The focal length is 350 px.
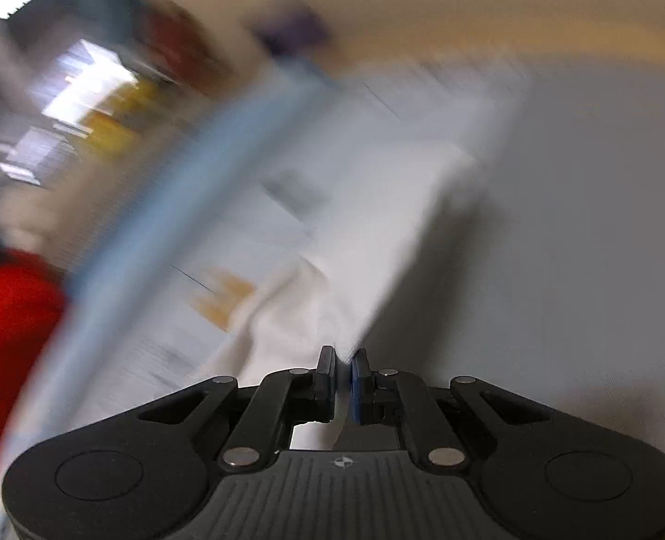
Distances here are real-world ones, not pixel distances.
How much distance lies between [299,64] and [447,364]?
1126mm

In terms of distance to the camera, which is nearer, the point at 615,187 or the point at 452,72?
the point at 615,187

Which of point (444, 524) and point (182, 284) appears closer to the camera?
point (444, 524)

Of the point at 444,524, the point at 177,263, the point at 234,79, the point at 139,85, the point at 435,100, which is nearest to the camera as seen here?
the point at 444,524

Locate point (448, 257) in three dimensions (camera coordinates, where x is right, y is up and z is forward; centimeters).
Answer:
(9.3, 1.0, 27.1)

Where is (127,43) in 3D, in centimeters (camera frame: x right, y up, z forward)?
(-100.1, 109.4, 120.8)

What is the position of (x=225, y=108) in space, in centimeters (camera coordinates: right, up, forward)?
(-41.2, 61.6, 118.7)

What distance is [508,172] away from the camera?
29.8 centimetres

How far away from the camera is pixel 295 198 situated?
0.463 m

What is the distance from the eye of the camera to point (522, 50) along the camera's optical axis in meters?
0.429

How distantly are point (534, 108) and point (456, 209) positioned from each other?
200 millimetres

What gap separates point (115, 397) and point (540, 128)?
0.625 metres

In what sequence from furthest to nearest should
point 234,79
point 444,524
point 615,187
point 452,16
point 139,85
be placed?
1. point 234,79
2. point 139,85
3. point 452,16
4. point 615,187
5. point 444,524

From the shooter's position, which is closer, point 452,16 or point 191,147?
point 452,16

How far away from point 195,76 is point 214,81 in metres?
0.081

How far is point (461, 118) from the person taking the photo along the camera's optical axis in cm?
39.9

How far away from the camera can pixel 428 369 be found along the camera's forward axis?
0.219 meters

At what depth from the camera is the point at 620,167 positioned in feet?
0.749

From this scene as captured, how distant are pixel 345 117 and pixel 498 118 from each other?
28.9 centimetres

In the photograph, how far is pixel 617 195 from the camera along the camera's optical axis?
0.710 feet

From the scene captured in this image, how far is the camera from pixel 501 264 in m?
0.242

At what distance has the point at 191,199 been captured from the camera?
61.1 cm

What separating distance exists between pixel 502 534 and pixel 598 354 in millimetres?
187
